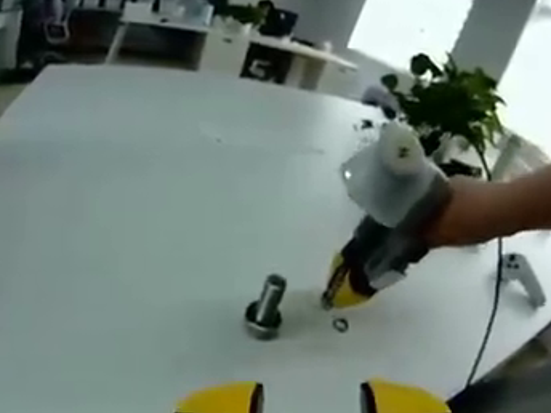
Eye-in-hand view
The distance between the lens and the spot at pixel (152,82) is 36 inches.
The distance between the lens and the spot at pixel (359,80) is 161 inches.
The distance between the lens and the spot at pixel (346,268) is 14 inches.
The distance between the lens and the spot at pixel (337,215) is 22 inches.
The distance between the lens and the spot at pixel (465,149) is 42 inches.
